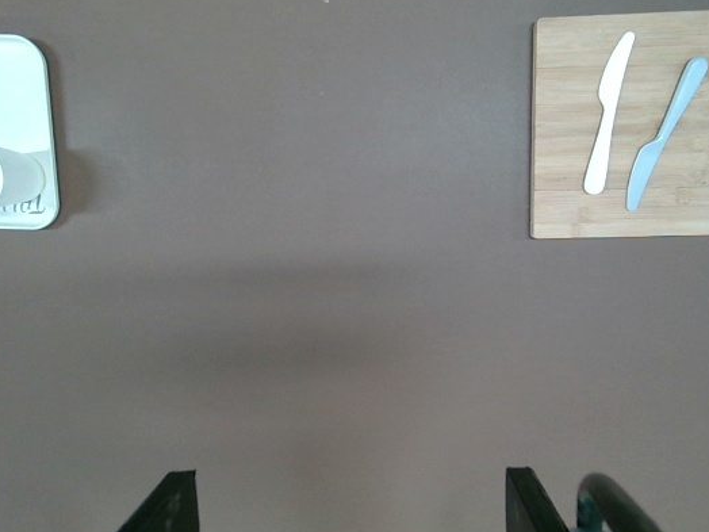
<question>Would you say the spot at [34, 72] sits under 38cm away from the camera? Answer in JSON.</question>
<answer>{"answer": false}</answer>
<question>Depth to the spot at [433, 428], please. Answer in cm. No need to be exact. Answer in JSON.</question>
<answer>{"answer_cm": 65}</answer>
<question>The spot at [696, 374] — depth, in cm? No need to be exact. Answer in JSON.</question>
<answer>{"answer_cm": 61}</answer>
<question>how far past the spot at [635, 15] is the spot at [92, 209], depth-wise
Answer in cm. No need to be exact. Answer in JSON.</question>
<answer>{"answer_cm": 10}</answer>
<question>Can you estimate how far the spot at [409, 488] is from the spot at [696, 374], in cm? No need to be exact. Answer in JSON.</question>
<answer>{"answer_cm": 39}</answer>
<question>I want to know how far the spot at [409, 488] is from the camera. Answer in cm. No need to be exact. Answer in JSON.</question>
<answer>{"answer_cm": 67}</answer>
